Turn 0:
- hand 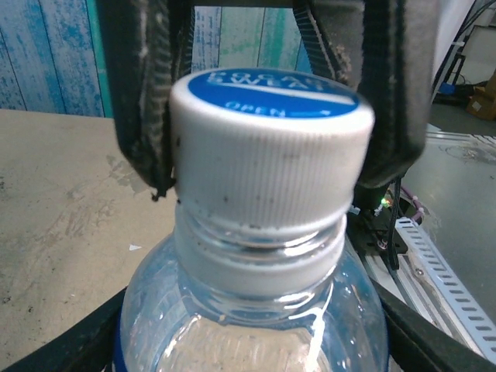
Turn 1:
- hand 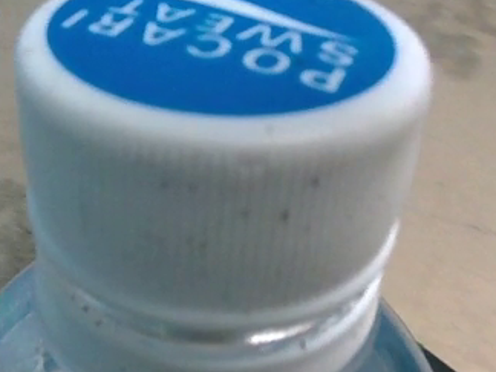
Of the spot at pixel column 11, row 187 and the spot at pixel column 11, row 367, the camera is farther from the spot at pixel column 11, row 187.
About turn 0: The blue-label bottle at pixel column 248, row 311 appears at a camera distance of 5.9 cm.
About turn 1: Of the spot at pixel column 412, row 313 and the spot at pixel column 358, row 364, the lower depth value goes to the spot at pixel column 358, row 364.
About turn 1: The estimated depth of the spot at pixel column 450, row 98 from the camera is 42.9 cm.
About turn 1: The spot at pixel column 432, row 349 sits 30.3 cm from the camera.
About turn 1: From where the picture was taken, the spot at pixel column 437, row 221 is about 35.7 cm away.
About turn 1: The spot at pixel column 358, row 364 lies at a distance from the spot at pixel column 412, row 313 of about 25.8 cm.
